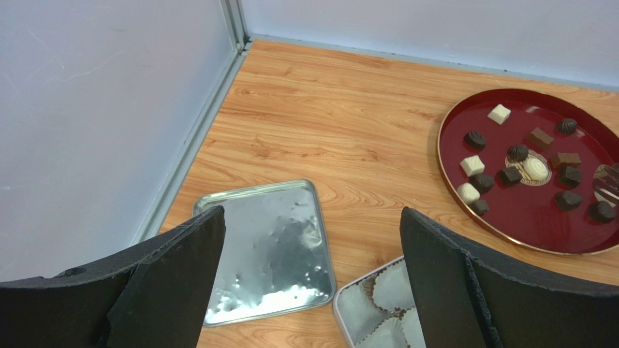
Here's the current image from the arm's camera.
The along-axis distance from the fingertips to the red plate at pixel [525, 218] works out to 169 millimetres.
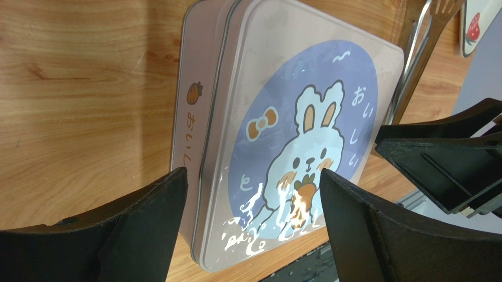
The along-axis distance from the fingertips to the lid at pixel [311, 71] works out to 57 millimetres.
